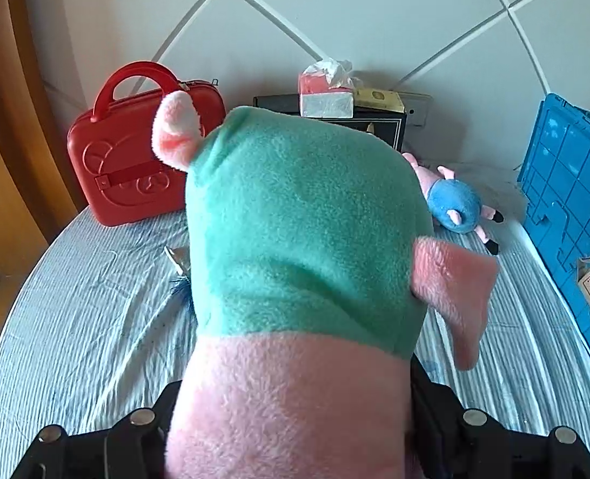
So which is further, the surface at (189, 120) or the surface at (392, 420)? That's the surface at (189, 120).
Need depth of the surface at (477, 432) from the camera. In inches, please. Looks like 2.5 inches.
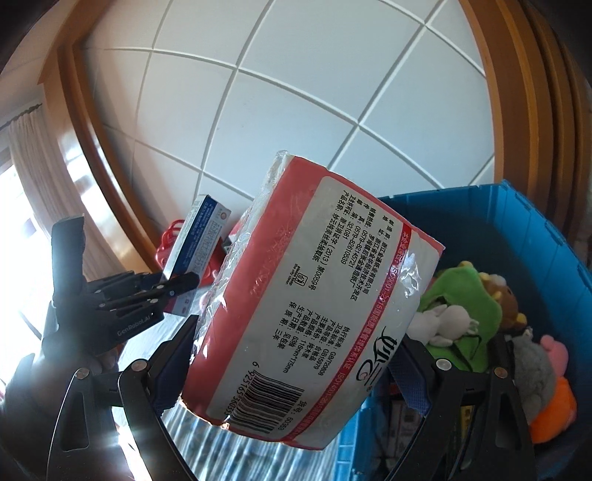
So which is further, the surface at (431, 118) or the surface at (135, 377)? That's the surface at (431, 118).
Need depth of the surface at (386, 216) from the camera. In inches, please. Looks like 3.1 inches.
